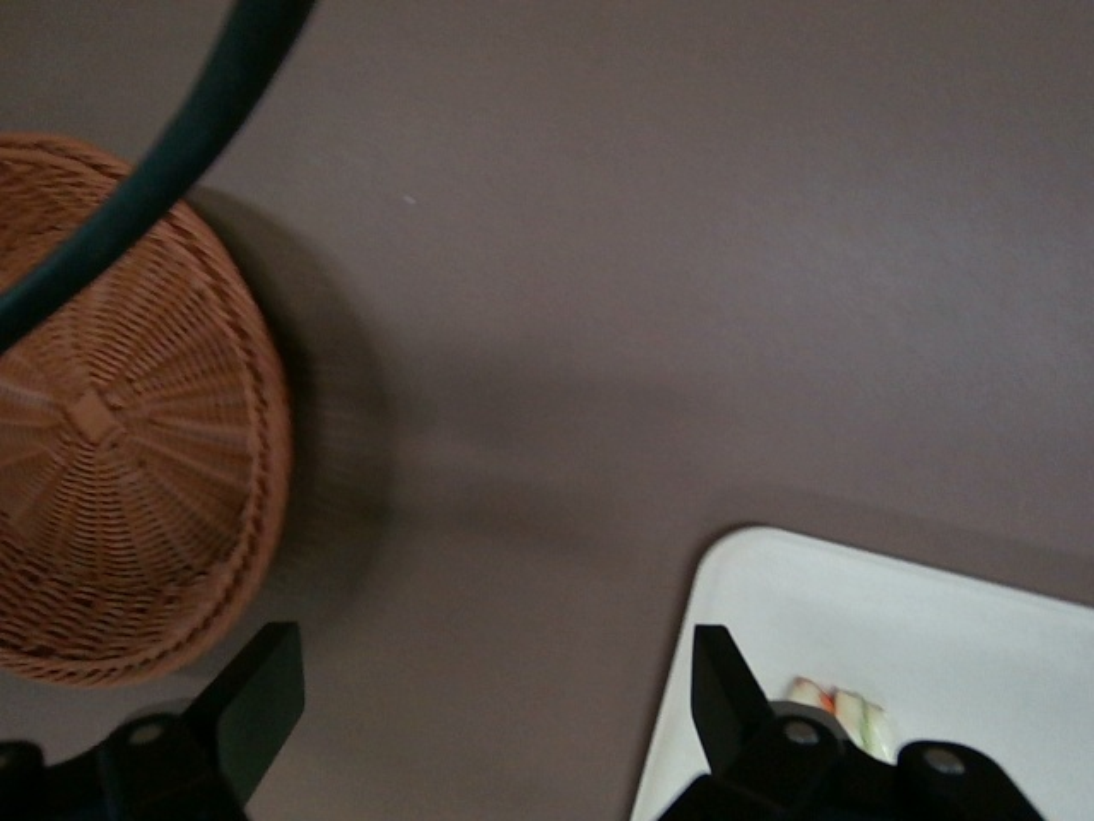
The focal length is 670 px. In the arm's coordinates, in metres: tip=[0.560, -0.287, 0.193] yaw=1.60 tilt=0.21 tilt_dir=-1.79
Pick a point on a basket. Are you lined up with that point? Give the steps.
Basket: at (122, 443)
Where the gripper would land: (598, 477)
Error right in the image ≈ -0.274 m
Error up in the image ≈ 0.015 m
Image right, in the arm's axes = (cos(yaw), sin(yaw)) = (cos(1.60), sin(1.60)) = (-0.029, 1.000)
Image up, in the arm's axes = (-sin(yaw), cos(yaw)) = (-1.000, -0.029)
Move = error right * image right + error up * image up = -0.274 * (-0.029, 1.000) + 0.015 * (-1.000, -0.029) = (-0.007, -0.274) m
New position = tip + move = (0.560, -0.287) + (-0.007, -0.274) = (0.553, -0.561) m
Distance to move = sqrt((-0.007)^2 + (-0.274)^2) = 0.274 m
Lined up (within 0.02 m)? 0.274 >= 0.02, so no
